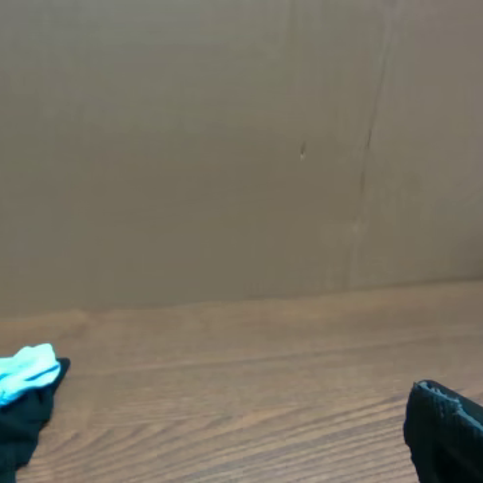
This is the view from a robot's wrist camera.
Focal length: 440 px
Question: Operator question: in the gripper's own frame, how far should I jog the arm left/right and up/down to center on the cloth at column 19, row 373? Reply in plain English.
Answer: The sideways and vertical offset from the gripper's axis to the cloth at column 19, row 373 is 7.3 inches left and 9.5 inches down.

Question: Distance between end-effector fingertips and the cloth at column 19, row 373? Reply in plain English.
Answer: The cloth at column 19, row 373 is located 15.9 inches from the end effector's fingertips.

